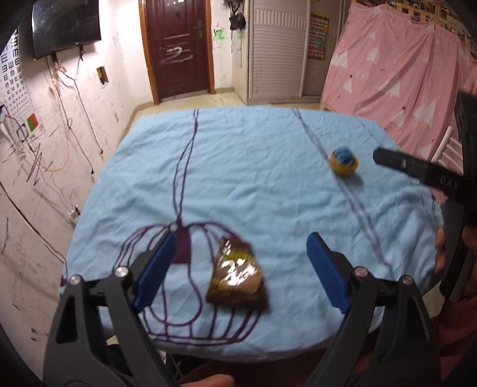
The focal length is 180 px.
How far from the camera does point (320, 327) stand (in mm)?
109

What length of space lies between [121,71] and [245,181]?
7.922ft

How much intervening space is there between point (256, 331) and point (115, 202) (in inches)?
8.19

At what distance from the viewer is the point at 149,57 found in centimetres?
168.3

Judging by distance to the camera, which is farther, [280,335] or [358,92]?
[358,92]

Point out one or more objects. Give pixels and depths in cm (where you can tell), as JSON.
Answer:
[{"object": "dark door", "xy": [178, 47], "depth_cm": 175.0}, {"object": "pink sheet", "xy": [397, 73]}, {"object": "blue tablecloth", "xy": [253, 166], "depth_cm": 23.5}, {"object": "brown shiny snack wrapper", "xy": [237, 275], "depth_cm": 13.1}]

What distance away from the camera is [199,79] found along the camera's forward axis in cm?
219.9

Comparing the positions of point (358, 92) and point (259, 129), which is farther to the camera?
point (358, 92)

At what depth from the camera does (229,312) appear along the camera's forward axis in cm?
12.4

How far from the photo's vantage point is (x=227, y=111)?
34.1cm

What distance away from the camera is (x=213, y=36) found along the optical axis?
1.72 m

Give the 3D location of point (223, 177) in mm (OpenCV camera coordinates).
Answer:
(-17, -20, 222)

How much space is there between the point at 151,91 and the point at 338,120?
2.55m

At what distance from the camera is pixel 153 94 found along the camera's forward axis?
6.875 ft

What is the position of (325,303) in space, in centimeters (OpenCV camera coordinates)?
(7.3, 9.3, 12.2)

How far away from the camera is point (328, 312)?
0.12 metres

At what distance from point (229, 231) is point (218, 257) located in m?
0.03

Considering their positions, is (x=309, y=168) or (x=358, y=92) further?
(x=358, y=92)
